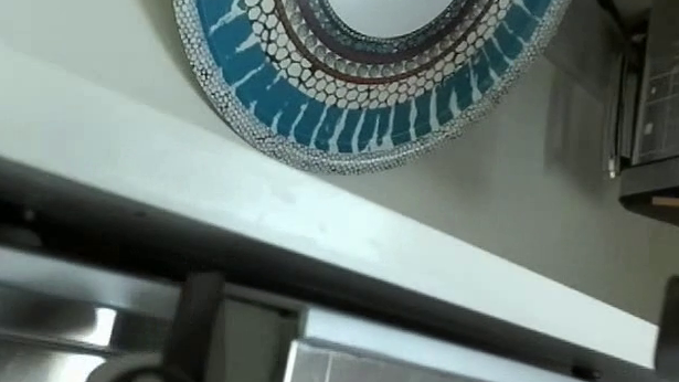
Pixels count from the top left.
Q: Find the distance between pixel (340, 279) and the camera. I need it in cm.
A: 20.6 cm
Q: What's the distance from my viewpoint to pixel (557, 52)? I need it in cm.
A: 102.7 cm
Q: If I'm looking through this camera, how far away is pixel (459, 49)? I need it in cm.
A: 75.1 cm
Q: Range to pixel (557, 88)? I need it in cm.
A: 104.0 cm
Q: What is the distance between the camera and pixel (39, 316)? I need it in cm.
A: 14.6 cm
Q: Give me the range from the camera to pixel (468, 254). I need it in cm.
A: 23.1 cm
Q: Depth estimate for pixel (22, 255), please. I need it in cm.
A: 14.3 cm
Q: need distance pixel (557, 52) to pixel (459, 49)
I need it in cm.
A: 32.1 cm
